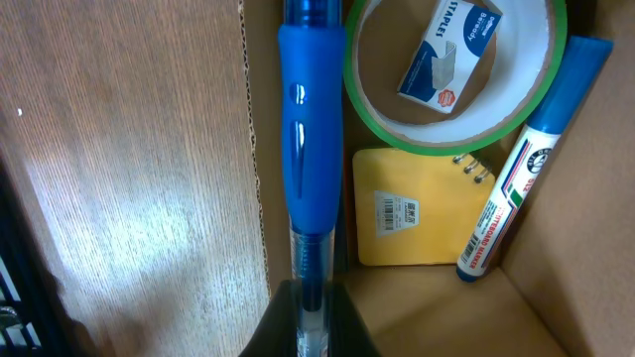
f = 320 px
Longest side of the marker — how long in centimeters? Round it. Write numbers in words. fourteen centimetres
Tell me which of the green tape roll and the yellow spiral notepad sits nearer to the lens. the green tape roll
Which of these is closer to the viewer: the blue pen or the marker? the blue pen
